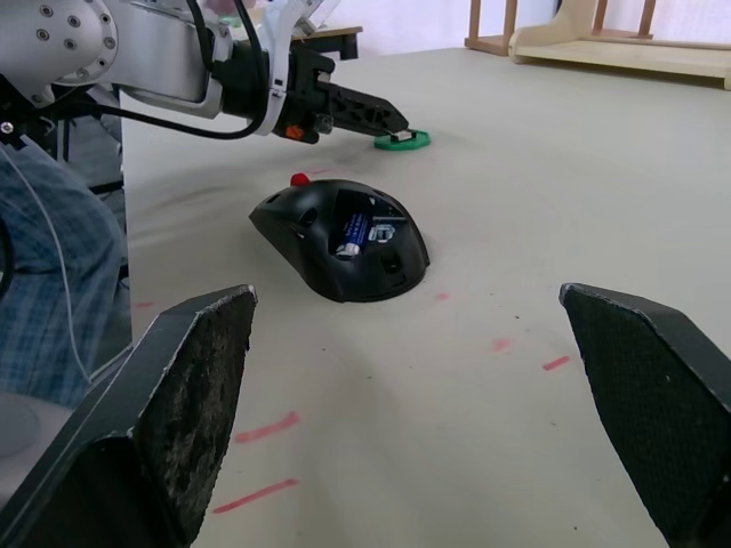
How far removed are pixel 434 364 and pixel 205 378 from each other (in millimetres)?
97

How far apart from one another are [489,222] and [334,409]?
146 millimetres

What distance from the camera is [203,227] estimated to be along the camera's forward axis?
0.262 m

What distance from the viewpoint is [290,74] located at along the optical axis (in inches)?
11.39

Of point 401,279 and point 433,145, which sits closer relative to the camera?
point 401,279

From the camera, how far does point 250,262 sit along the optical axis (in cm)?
22.8

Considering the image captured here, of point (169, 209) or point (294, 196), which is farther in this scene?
point (169, 209)

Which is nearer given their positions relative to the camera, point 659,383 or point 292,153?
point 659,383

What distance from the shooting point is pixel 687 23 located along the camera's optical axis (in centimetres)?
76.5

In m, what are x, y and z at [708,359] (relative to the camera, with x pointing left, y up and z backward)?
(-0.049, -0.014, -0.065)

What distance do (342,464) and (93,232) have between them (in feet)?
2.752

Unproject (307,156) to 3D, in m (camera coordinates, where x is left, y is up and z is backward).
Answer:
(0.048, 0.086, -0.362)

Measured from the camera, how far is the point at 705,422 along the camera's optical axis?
2.38 inches

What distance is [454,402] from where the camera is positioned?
0.139 meters

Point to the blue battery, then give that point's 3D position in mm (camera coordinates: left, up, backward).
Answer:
(351,232), at (7, 15, -204)

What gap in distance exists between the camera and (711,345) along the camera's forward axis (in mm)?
68

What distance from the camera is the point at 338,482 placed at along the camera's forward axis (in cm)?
11.9

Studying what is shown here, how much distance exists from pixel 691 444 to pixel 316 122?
295 mm
